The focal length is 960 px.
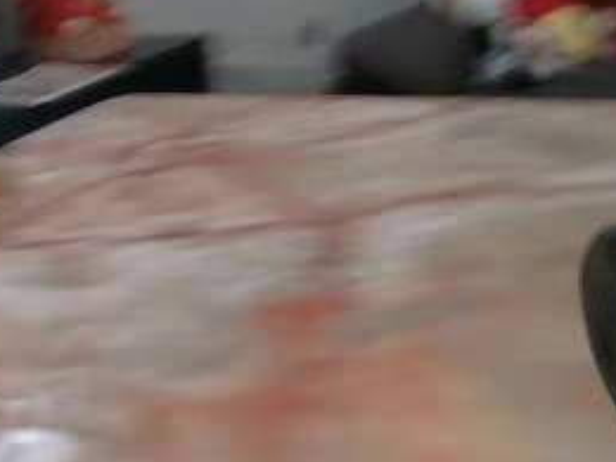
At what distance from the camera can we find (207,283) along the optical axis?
50.5 cm

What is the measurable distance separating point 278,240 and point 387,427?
0.205 m

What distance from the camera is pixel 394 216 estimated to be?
0.587 metres

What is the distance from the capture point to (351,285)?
49.5 centimetres

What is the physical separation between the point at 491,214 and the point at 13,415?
1.029ft

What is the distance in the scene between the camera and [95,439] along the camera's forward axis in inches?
14.47

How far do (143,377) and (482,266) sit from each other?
192 millimetres

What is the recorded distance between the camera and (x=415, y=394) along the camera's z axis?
39.4 cm

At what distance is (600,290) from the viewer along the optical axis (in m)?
0.105

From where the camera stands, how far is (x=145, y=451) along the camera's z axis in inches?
14.10

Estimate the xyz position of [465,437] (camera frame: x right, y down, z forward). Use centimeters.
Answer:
(5.7, 7.7, 36.4)

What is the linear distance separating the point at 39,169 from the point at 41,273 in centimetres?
23.9

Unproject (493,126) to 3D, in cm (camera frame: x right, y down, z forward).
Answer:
(13.9, -7.9, 78.6)

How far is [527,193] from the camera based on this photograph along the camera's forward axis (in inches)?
24.13

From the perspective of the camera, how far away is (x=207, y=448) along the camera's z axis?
359mm

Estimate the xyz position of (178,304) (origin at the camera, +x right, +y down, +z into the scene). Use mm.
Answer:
(-67, 37, 482)

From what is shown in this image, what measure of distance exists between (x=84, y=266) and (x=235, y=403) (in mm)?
181
